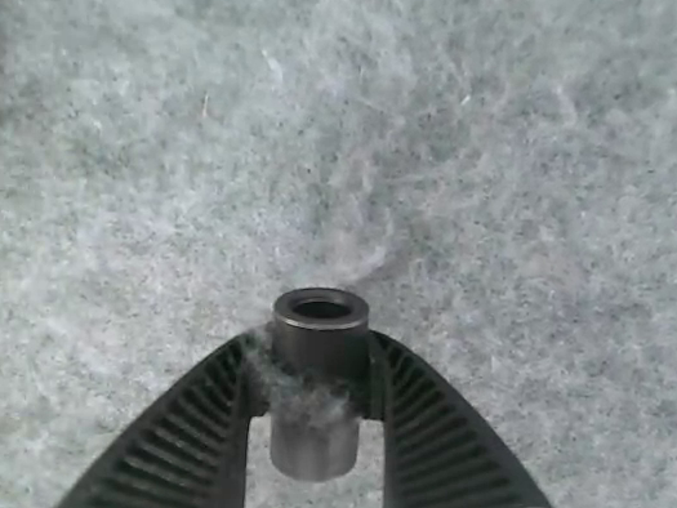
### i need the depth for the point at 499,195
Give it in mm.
151

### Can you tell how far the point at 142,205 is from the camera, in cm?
16

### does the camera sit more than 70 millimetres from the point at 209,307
yes

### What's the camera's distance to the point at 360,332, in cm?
12

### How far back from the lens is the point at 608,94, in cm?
14

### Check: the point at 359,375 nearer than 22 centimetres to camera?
yes

